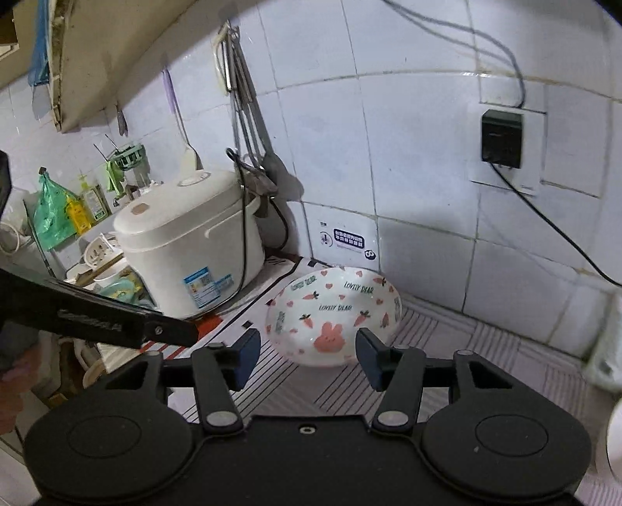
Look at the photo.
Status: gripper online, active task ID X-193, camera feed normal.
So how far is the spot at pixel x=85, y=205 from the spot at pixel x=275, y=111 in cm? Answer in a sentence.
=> It's about 146.9 cm.
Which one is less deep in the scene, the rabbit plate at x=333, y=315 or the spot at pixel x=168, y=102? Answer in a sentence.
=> The rabbit plate at x=333, y=315 is nearer the lens.
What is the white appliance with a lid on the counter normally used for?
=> It looks like a rice cooker, which is normally used for cooking rice.
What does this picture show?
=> It shows a black robotic gripper in front of a patterned plate and a white cooker on a kitchen counter against a tiled wall.
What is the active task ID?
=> The active task ID is X-193.
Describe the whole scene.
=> A kitchen counter with a striped, patterned covering runs along a white tiled wall, with black gripper jaws reaching in from the bottom. A decorated plate leans against the wall next to a white cooker, and utensils hang above it. A black plug sits in a wall socket on the right, and bottles, a green bag and other kitchen items are cluttered on the left.
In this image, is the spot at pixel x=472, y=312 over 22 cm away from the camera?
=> yep
